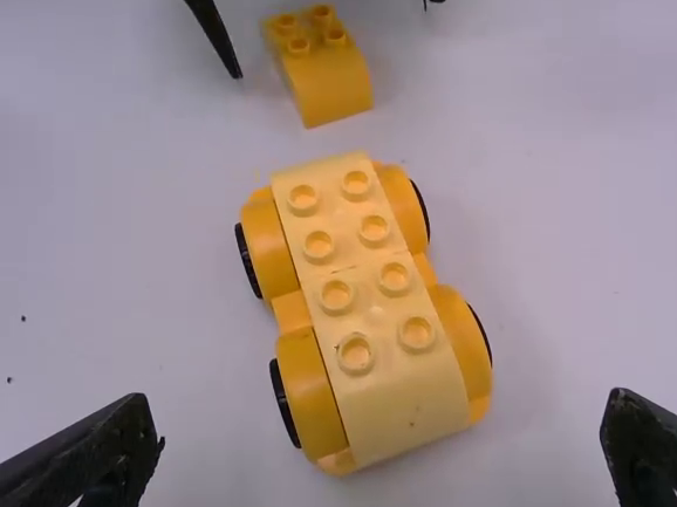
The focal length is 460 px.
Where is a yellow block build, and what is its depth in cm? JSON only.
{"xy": [381, 367], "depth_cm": 11.4}
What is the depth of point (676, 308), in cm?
16.5
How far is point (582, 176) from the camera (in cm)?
19.1
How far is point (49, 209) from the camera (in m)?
0.18
